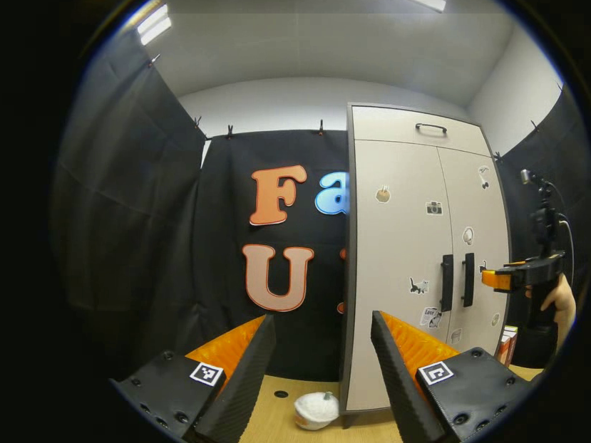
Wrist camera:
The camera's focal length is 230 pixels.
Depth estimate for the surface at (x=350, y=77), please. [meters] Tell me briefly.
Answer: The distance between the lens and the surface at (x=350, y=77) is 2.18m.
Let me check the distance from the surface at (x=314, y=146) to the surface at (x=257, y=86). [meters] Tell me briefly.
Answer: Straight-line distance, the surface at (x=314, y=146) to the surface at (x=257, y=86): 1.87m.
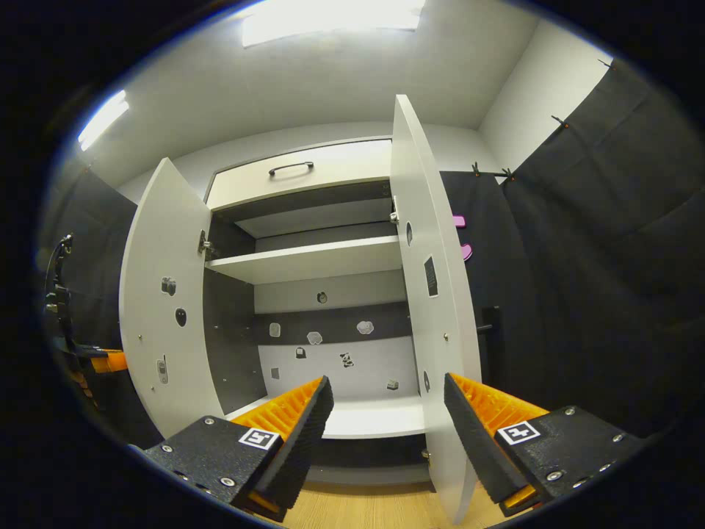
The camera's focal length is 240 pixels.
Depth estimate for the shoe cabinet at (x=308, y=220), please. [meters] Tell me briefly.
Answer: The distance between the lens and the shoe cabinet at (x=308, y=220) is 0.49m.
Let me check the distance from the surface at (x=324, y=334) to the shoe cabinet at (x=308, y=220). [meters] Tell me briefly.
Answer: Straight-line distance, the surface at (x=324, y=334) to the shoe cabinet at (x=308, y=220): 0.29m.
